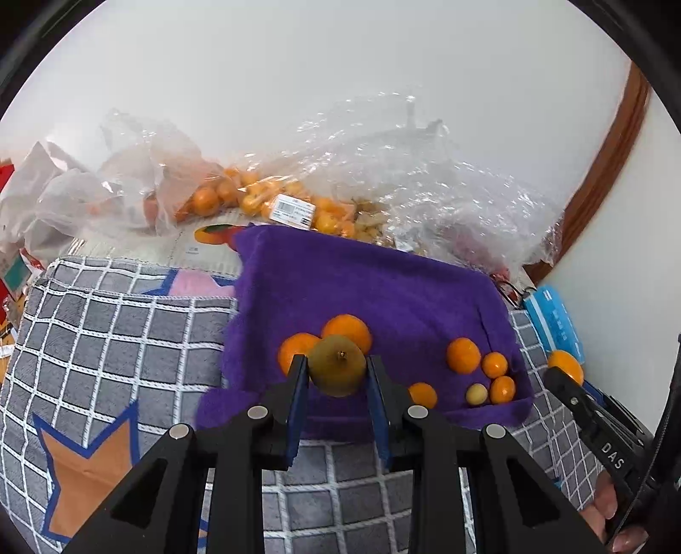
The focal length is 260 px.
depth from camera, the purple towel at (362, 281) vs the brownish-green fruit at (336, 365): farther
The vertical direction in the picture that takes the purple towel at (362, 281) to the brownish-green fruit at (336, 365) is down.
